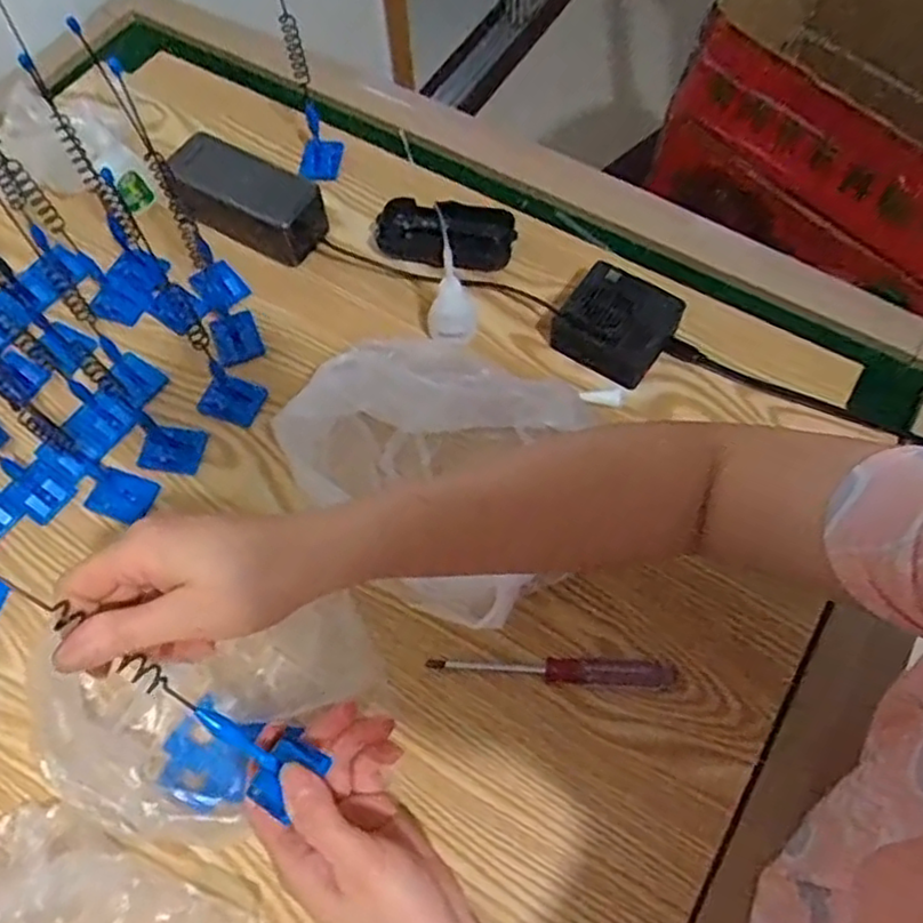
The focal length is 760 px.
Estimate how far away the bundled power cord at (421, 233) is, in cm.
62.8
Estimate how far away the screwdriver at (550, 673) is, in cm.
47.5
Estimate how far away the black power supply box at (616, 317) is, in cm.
57.5
